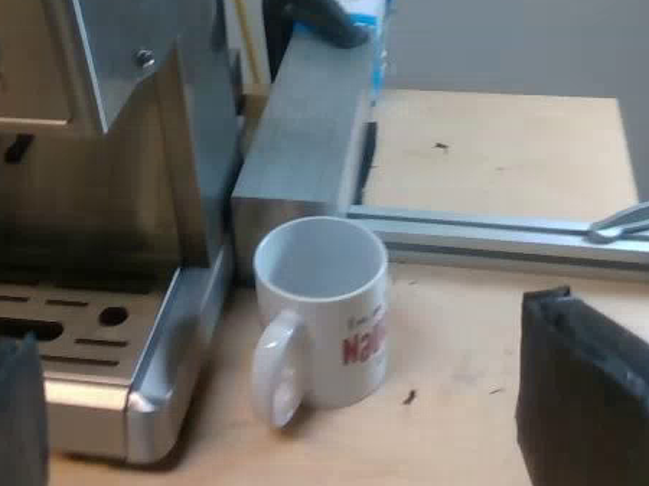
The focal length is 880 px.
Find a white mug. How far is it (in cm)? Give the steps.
Location: (319, 266)
Endpoints: (319, 406), (322, 219)
Apparent span = sqrt((322 - 319)^2 + (406 - 219)^2) = 187 px
True span ≈ 11.8 cm
Depth = focal length * true span / apparent span = 880 * 11.8 / 187 = 55.5 cm
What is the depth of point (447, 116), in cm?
84.0
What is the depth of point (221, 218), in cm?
62.3
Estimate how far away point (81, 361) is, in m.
0.531
